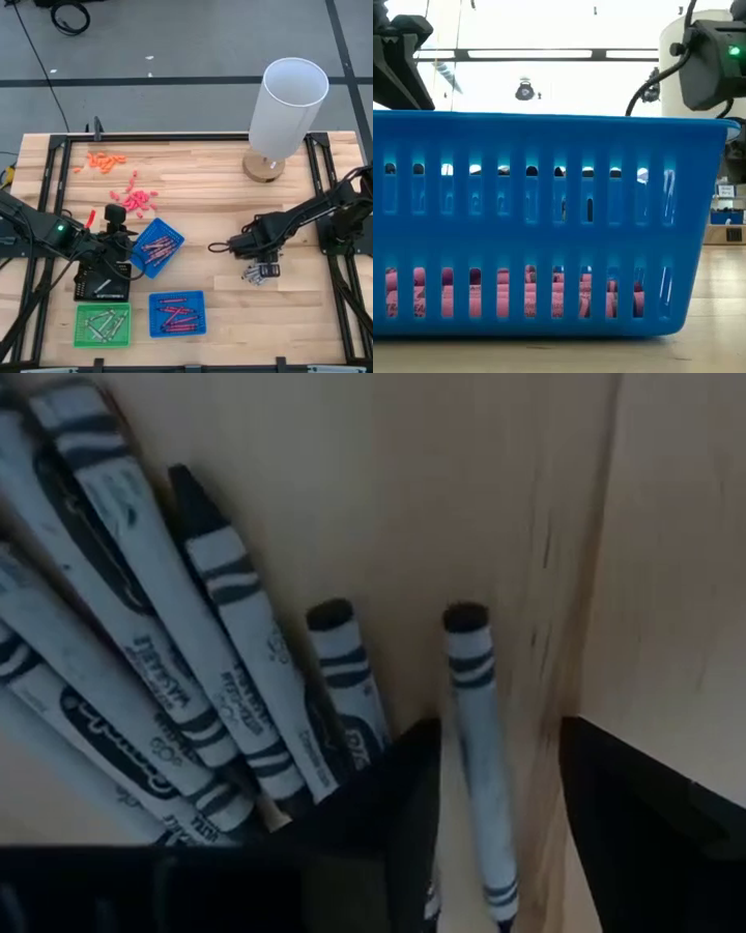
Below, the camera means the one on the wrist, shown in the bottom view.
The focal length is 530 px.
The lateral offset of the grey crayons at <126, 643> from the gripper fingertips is 7 centimetres left.
